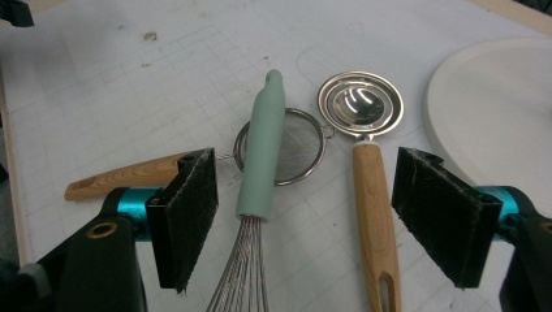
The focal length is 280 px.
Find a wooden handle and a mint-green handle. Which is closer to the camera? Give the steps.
Wooden handle: at (376, 232), depth ≈ 17.5 cm
Mint-green handle: at (268, 107), depth ≈ 20.1 cm
Compare the depths: 17.5 < 20.1
Closer to the camera: wooden handle
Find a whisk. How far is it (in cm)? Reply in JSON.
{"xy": [240, 293], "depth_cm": 17.8}
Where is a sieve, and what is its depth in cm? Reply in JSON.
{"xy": [359, 98], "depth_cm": 24.5}
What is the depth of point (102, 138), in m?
0.263
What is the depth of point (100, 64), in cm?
32.6
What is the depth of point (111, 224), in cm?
6.5
